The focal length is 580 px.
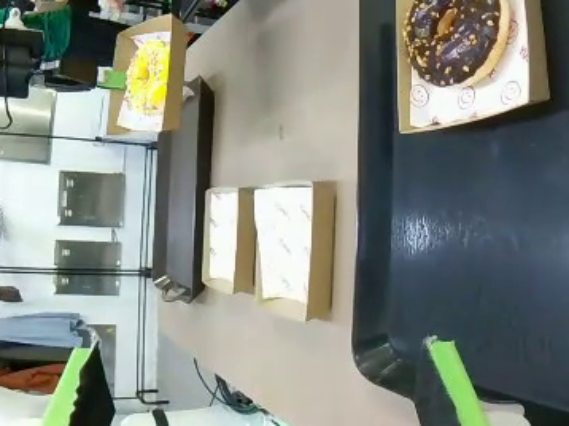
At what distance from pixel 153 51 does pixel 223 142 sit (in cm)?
25.3

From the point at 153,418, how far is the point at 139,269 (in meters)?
3.260

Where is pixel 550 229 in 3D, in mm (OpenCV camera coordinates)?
(168, 11, 339)

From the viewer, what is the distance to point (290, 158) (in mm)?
683

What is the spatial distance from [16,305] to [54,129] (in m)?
1.323

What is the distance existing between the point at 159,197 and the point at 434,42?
0.896 metres

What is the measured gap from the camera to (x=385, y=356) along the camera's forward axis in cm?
47.4

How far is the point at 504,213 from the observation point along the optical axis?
14.79 inches

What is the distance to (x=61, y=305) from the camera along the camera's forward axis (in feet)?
12.921

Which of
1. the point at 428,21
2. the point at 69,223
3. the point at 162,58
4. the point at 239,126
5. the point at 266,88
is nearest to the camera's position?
the point at 428,21

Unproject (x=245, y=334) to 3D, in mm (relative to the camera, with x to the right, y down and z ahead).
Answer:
(-52, 166, 774)

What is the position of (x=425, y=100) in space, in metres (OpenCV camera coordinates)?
(0.105, -0.082, 0.413)

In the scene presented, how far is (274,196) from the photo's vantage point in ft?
2.172

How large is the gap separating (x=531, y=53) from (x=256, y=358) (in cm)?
53.4

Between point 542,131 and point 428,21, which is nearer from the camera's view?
point 542,131

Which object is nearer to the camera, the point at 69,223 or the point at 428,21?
the point at 428,21

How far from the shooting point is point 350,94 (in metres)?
0.565

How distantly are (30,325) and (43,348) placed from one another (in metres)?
0.195

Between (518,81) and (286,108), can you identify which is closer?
(518,81)

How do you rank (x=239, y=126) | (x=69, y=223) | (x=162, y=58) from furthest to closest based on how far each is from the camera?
(x=69, y=223) > (x=239, y=126) > (x=162, y=58)

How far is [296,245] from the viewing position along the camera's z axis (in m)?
0.639

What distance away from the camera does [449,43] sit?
15.06 inches

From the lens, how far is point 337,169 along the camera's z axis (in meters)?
0.583
